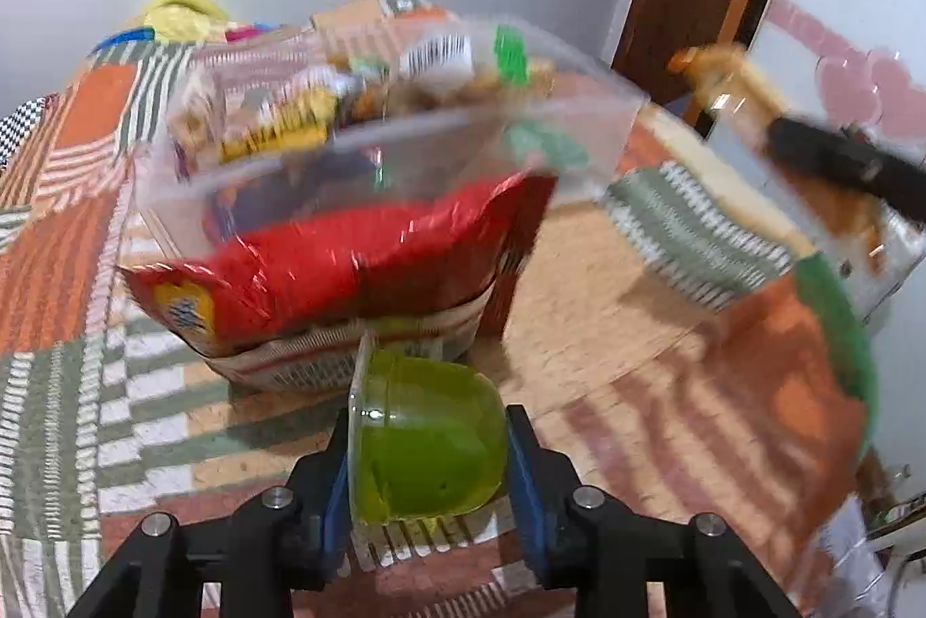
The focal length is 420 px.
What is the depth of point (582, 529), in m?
0.068
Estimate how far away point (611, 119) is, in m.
0.193
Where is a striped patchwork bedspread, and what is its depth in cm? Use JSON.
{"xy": [685, 352], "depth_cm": 16.6}
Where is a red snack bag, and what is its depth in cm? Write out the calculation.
Pixel: (383, 260)
Edges: (336, 210), (358, 318)
Size in pixels = √((358 - 336)² + (318 - 210)²) = 110 px
True size ≈ 2.9 cm
Distance from the camera = focal length × true size / size in pixels = 420 × 2.9 / 110 = 11.1 cm
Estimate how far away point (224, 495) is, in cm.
13.7
